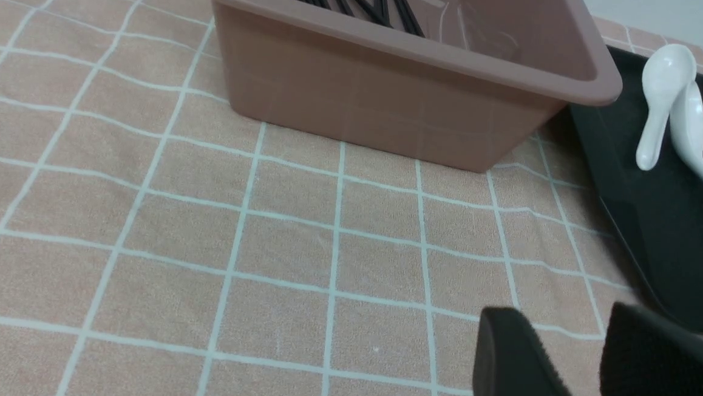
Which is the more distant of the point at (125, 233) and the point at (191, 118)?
Of the point at (125, 233) and the point at (191, 118), the one sitting further away is the point at (191, 118).
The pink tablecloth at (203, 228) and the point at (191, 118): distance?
In the real scene, the pink tablecloth at (203, 228) and the point at (191, 118) are separated by 76 mm, point to point.
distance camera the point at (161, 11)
Along the camera's viewing axis, the point at (161, 11) is 362 mm out.
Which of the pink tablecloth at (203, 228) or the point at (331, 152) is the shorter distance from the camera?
Out of the pink tablecloth at (203, 228) and the point at (331, 152), closest to the camera is the pink tablecloth at (203, 228).
